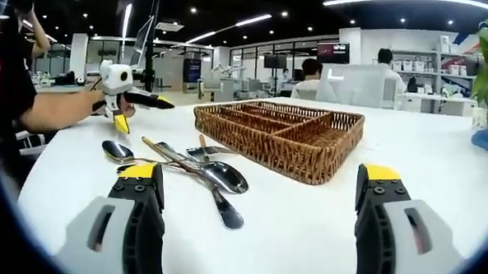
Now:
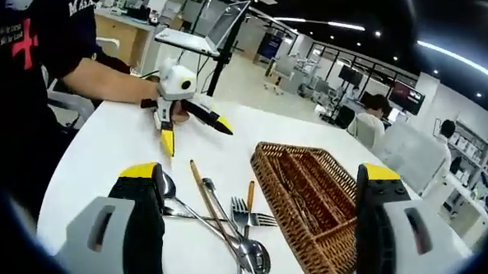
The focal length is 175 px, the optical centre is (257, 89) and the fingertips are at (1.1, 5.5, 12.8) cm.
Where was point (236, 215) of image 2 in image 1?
[192, 153]
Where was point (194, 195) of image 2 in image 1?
[151, 154]
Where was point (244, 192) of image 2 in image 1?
[196, 143]
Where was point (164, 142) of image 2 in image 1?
[118, 124]
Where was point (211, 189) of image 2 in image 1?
[165, 146]
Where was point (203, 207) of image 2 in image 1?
[161, 158]
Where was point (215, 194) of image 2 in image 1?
[169, 148]
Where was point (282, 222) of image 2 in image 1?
[239, 147]
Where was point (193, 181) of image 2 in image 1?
[148, 147]
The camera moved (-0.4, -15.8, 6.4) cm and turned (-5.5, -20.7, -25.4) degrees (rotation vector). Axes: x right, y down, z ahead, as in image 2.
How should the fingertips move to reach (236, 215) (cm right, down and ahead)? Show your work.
Same point in image 1: (192, 153)
Lens distortion: too large to triangulate
Depth by eye ≈ 22.3 cm
Right of the camera ≈ -3.3 cm
Down from the camera ≈ 20.1 cm
From the fingertips = (right, down, depth) − fingertips = (-3.3, 20.1, 22.3) − (1.1, 5.5, 12.8) = (-4.4, 14.6, 9.5) cm
If I closed now, would that point be between the fingertips? no
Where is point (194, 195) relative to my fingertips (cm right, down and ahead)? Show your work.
Same point in image 1: (151, 154)
Lens distortion: too large to triangulate
Depth by eye ≈ 24.3 cm
Right of the camera ≈ -10.7 cm
Down from the camera ≈ 18.3 cm
From the fingertips = (right, down, depth) − fingertips = (-10.7, 18.3, 24.3) − (1.1, 5.5, 12.8) = (-11.8, 12.8, 11.5) cm
If I closed now, would that point be between the fingertips? no
